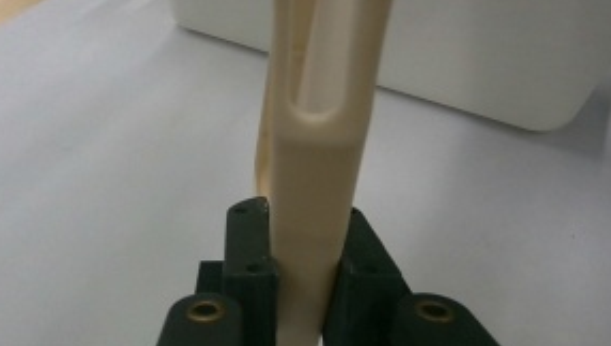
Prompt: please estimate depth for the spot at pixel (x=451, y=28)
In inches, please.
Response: 9.8 inches

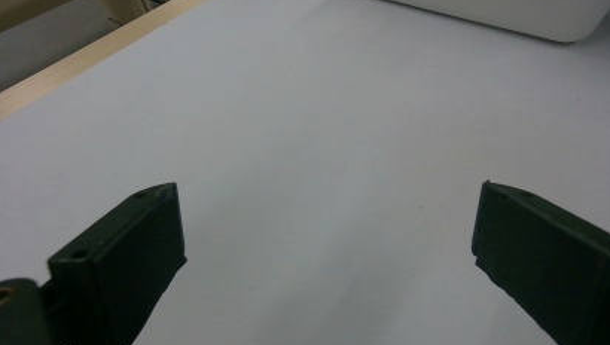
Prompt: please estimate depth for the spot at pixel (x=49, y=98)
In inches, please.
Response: 12.1 inches

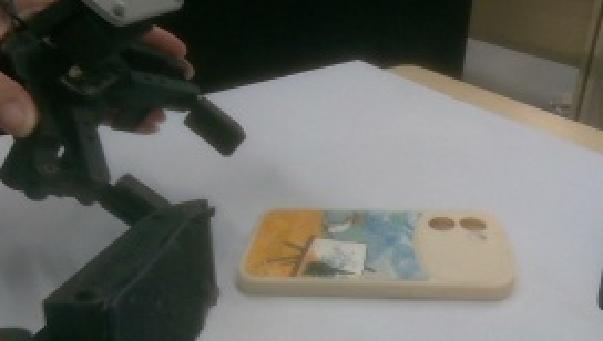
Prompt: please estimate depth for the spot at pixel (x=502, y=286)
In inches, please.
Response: 10.6 inches

